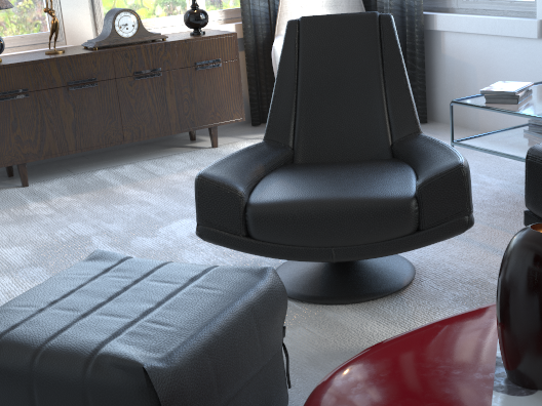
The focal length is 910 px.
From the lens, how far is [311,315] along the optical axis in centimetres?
273

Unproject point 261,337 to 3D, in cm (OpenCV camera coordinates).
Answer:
(-2, 30, 201)

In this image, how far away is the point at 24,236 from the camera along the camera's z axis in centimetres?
373

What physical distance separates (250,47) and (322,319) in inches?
114

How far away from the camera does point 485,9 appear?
15.4 feet

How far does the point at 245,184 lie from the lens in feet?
9.09

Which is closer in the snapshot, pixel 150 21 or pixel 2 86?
pixel 2 86

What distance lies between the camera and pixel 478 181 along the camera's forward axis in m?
3.93

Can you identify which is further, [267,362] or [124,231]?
[124,231]

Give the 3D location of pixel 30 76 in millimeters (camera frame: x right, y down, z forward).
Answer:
(-1143, -602, 4375)

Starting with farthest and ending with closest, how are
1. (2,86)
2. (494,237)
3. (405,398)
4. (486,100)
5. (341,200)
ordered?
(2,86) > (486,100) > (494,237) > (341,200) > (405,398)

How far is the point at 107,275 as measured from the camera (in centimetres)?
215

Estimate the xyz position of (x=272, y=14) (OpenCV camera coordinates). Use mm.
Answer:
(10, -1094, 5306)

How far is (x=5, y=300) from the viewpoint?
307 centimetres

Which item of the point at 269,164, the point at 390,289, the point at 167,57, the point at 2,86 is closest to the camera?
the point at 390,289

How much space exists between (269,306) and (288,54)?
4.43 ft

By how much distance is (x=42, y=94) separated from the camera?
4.42 metres

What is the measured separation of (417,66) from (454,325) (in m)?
3.31

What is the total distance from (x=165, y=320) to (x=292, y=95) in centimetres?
144

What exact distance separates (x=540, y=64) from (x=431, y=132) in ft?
2.48

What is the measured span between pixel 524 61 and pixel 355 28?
1.63 metres

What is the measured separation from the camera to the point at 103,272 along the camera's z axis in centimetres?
218

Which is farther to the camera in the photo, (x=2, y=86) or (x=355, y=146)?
(x=2, y=86)
